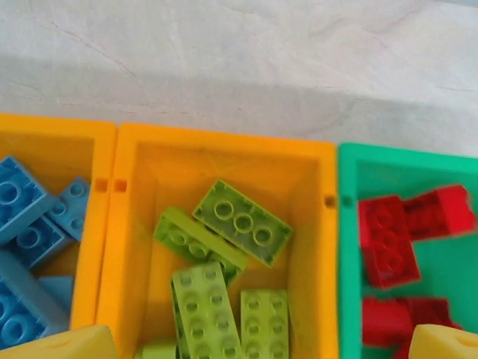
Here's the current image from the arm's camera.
Which edge of the photo, left or right, is the orange bin located at [98, 265] nearer to?
=> left
Suppose a toy car drives from the green bin located at [423, 159] straight to the photo's left side. Does it have to cross the middle of the photo?
=> yes
